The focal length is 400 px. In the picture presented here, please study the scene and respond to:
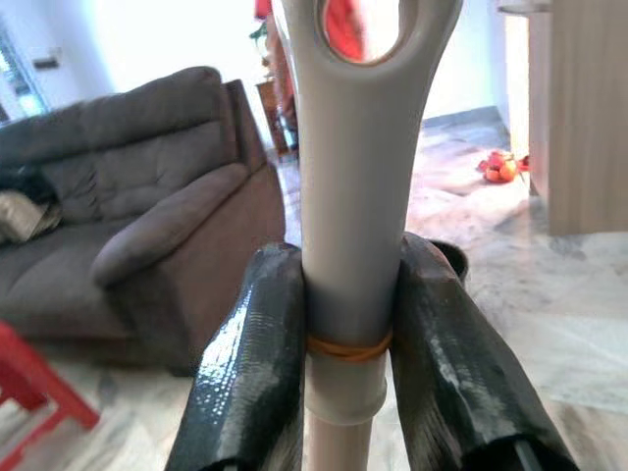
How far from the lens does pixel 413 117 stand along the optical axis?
0.227 feet

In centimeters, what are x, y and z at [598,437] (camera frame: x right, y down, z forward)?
(61.5, 43.6, 86.7)

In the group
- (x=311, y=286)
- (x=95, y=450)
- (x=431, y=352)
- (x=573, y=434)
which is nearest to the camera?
(x=431, y=352)

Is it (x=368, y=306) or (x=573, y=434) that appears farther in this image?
(x=573, y=434)

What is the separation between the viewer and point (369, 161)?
0.213 ft

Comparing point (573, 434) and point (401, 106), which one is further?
point (573, 434)

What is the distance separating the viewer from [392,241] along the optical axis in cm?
7.3

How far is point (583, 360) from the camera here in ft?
3.264

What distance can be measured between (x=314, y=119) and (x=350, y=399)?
0.066m

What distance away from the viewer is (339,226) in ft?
0.237

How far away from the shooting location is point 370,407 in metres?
0.104

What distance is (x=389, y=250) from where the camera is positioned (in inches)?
2.89

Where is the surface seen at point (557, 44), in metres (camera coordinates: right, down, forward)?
(0.719, -0.568, 1.177)

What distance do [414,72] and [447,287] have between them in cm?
3.9

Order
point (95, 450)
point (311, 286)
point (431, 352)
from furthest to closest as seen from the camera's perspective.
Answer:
point (95, 450) > point (311, 286) > point (431, 352)

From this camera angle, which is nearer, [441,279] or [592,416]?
[441,279]

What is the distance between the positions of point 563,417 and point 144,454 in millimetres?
1067

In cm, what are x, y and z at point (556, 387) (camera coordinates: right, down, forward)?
(58.4, 36.5, 96.1)

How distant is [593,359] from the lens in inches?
39.05

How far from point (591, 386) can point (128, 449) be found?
1.220 meters

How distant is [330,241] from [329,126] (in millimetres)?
22

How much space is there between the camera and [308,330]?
0.266 ft

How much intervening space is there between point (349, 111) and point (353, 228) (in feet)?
0.068
